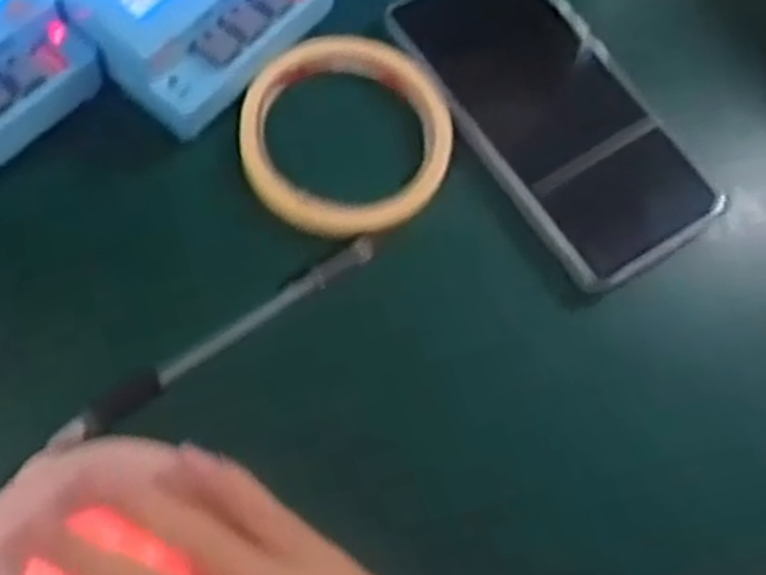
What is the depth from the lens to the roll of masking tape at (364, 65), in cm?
42.3
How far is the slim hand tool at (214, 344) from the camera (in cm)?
39.1
